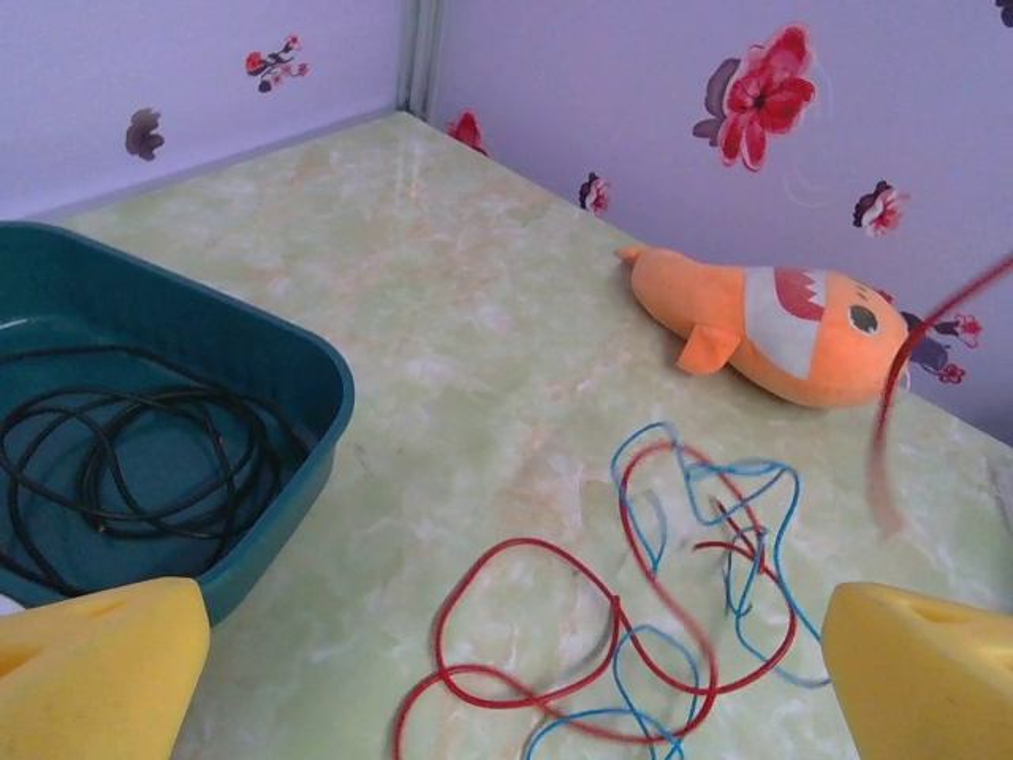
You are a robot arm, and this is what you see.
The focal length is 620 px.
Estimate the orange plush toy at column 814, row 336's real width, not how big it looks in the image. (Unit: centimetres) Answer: My estimate is 7.9 centimetres.
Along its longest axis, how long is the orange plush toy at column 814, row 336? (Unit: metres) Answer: 0.167 metres or so.
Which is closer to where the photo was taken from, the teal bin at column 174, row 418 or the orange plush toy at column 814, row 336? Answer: The closer one is the teal bin.
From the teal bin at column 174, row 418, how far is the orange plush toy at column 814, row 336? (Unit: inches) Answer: roughly 15.5 inches
